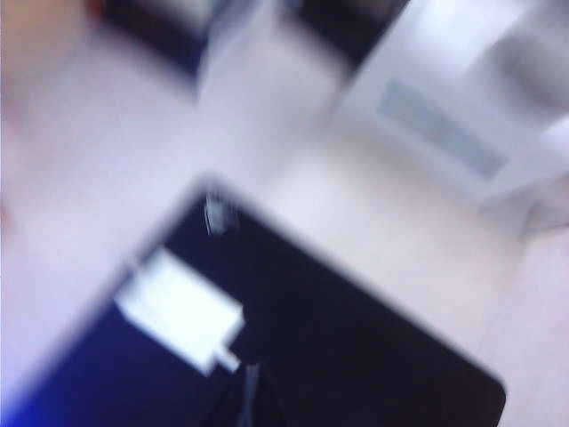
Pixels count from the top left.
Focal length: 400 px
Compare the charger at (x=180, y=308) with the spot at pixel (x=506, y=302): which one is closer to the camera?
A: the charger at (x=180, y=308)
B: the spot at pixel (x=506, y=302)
A
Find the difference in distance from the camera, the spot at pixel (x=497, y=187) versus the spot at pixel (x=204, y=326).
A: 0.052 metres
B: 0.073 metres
B
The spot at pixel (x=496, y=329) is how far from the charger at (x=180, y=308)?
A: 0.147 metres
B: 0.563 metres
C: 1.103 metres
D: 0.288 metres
D
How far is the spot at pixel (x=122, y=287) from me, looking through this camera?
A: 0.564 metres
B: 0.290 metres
B
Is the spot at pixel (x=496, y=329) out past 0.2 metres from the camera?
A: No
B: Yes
B
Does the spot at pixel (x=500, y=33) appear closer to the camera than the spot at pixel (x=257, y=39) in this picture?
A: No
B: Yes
B
